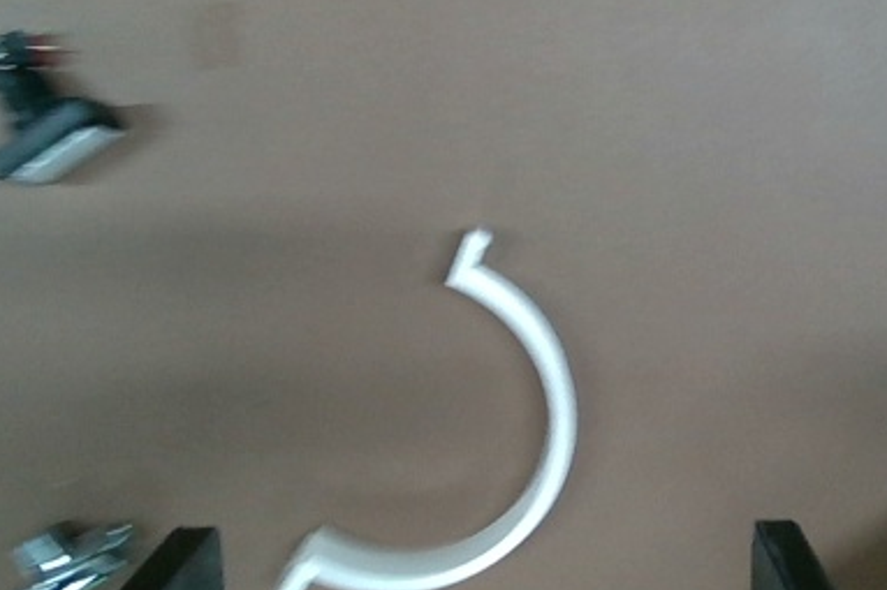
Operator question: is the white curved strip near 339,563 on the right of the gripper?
no
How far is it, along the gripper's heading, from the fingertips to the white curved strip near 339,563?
approx. 245 mm
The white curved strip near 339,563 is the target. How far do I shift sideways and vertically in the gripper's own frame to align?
left: 89 mm, down: 129 mm
